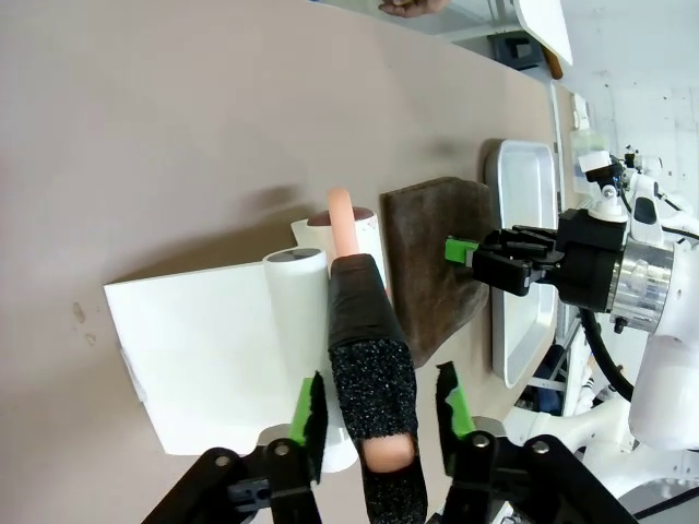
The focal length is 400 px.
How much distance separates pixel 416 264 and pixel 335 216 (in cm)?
17.0

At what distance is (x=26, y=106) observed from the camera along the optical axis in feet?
0.42

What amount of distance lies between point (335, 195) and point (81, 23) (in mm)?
167

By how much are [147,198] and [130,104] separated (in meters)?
0.05

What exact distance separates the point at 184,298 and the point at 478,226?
355 mm

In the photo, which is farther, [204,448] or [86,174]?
[204,448]

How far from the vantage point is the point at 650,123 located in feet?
7.32

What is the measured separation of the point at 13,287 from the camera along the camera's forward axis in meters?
0.13

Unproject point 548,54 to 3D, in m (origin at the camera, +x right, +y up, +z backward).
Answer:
(1.490, 1.602, -2.397)

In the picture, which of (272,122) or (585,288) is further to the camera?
(585,288)

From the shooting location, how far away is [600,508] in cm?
6.1

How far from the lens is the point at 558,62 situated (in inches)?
96.21

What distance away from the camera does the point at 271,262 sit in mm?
152

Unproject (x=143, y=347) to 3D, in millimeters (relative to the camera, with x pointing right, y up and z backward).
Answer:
(-101, -39, -175)

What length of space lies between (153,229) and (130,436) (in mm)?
113

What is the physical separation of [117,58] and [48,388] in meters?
0.17

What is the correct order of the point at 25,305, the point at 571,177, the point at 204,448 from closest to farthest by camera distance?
1. the point at 25,305
2. the point at 204,448
3. the point at 571,177

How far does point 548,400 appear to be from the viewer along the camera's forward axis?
2.13 meters

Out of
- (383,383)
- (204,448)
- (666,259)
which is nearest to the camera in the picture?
(383,383)

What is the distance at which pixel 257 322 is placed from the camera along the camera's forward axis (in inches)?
6.69

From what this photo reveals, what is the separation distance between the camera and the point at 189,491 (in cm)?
7.6

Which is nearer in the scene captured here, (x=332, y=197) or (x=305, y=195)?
(x=332, y=197)

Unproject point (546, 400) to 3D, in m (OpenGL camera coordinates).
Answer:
(1.210, -0.809, -2.135)
